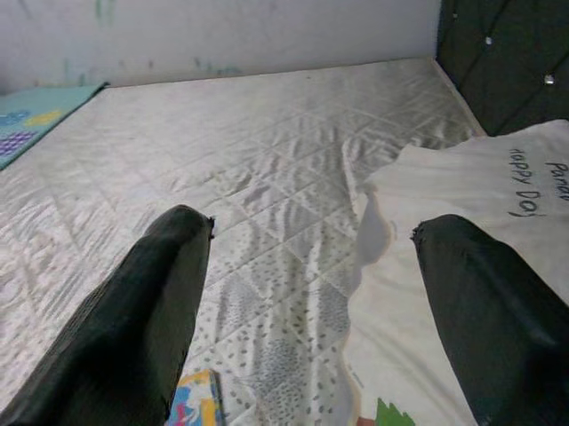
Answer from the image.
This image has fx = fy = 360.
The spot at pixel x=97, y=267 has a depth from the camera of 25.8 inches.
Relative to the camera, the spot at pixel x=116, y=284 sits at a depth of 2.5 inches.
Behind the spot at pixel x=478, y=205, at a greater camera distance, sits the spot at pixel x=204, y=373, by 2.9 inches.
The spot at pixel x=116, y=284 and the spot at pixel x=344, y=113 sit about 39.0 inches from each other.
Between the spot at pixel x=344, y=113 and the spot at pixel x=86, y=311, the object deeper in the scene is the spot at pixel x=344, y=113.
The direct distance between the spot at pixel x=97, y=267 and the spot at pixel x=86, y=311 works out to 26.6 inches.
